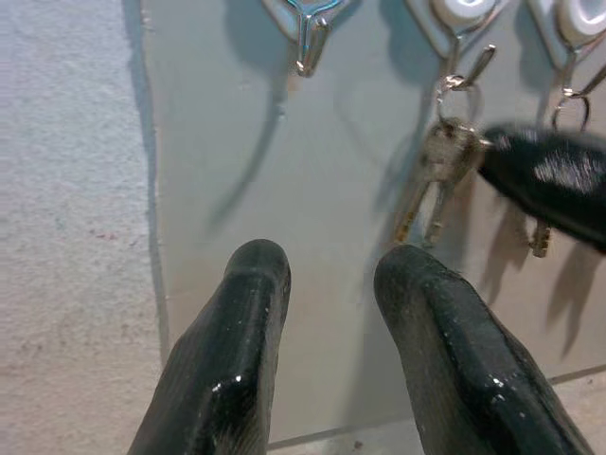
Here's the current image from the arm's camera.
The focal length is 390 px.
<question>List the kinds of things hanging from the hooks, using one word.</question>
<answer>Keys</answer>
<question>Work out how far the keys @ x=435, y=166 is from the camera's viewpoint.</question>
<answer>0.156 metres from the camera.</answer>
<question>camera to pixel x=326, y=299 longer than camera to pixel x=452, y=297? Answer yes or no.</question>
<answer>yes</answer>
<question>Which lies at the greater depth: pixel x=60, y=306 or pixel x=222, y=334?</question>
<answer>pixel x=60, y=306</answer>
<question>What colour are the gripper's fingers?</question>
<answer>The gripper's fingers are black.</answer>
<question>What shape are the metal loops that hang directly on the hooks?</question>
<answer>Round rings</answer>
